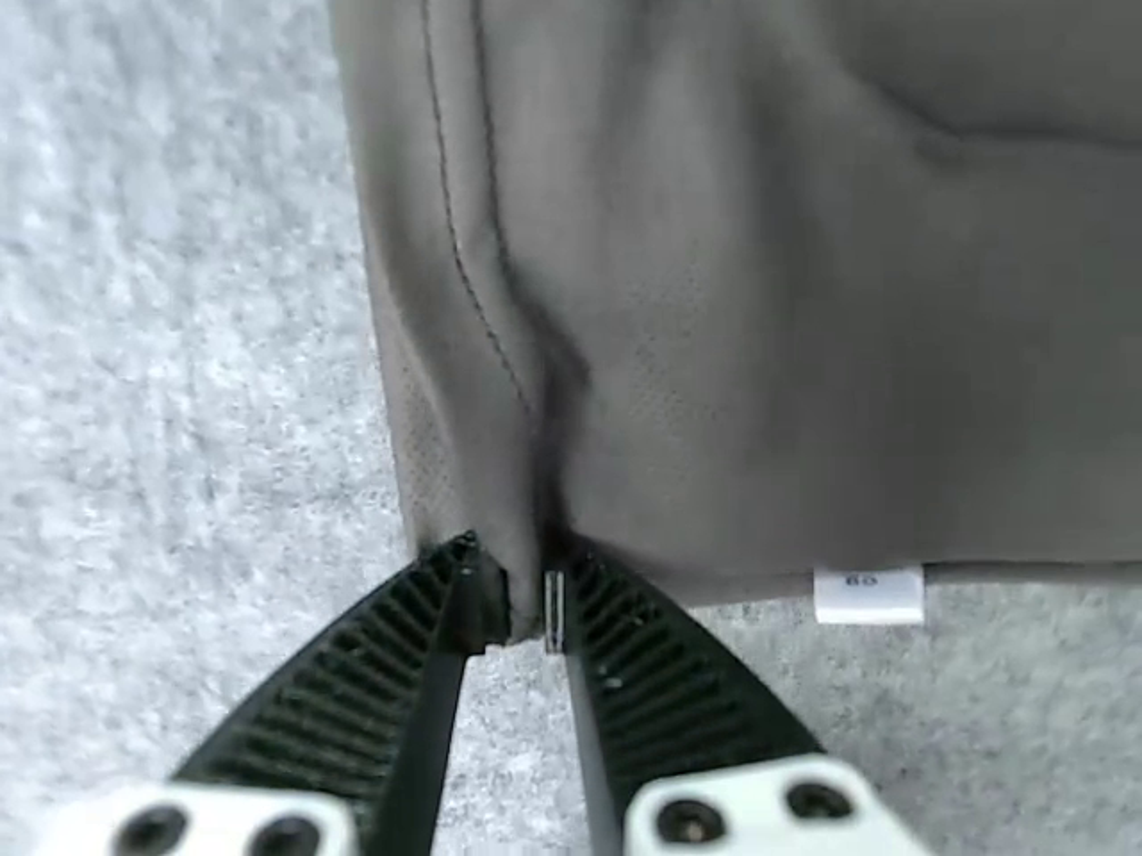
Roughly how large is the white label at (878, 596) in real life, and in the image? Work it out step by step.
Physical size ~ 1.8 cm
Edges: (814, 596), (923, 596)
Size in the image = 923 - 814 = 109 px
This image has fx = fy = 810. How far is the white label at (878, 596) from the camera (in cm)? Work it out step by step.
Depth = focal length * physical size / size in the image = 810 * 1.8 / 109 = 13.4 cm
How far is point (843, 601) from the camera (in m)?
0.14
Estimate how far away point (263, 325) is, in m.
0.13
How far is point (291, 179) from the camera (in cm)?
11.7
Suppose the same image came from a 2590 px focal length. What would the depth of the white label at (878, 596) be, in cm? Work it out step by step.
Depth = focal length * physical size / size in the image = 2590 * 1.8 / 109 = 42.8 cm
